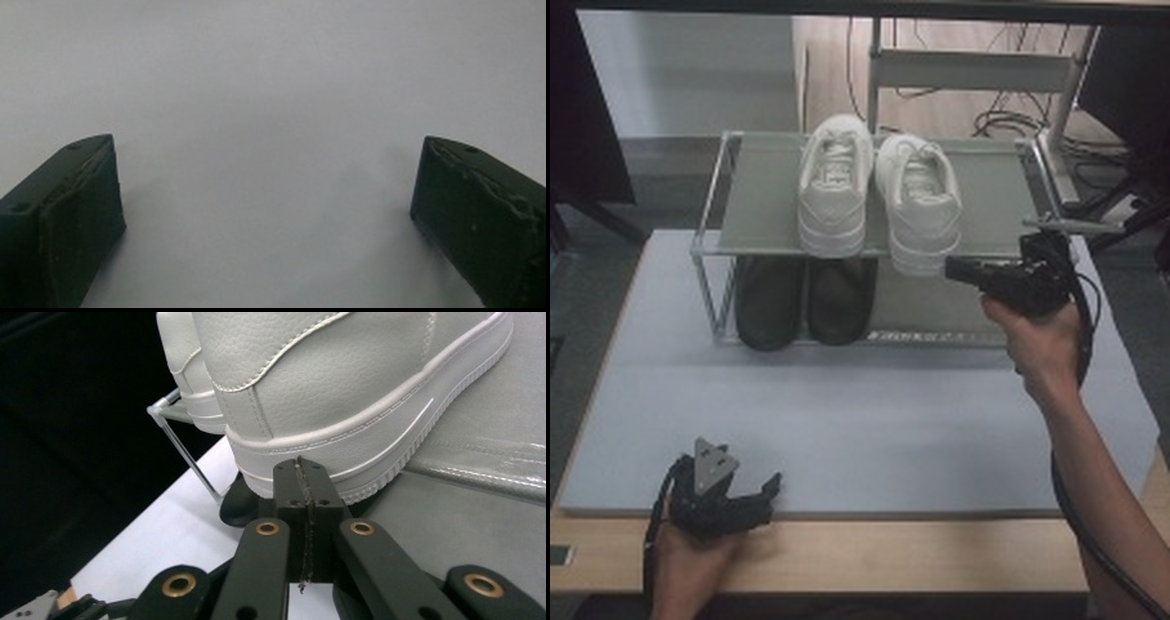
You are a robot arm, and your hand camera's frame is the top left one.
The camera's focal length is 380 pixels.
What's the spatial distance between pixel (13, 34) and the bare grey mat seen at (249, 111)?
3.9 in.

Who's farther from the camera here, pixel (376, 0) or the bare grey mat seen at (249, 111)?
Pixel (376, 0).

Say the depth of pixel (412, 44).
6.1 in.

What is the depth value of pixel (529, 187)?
2.9 in.

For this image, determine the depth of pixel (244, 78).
5.4 in.

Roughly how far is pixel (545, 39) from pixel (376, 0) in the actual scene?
2.7 in.

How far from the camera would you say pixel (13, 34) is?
5.5 in.

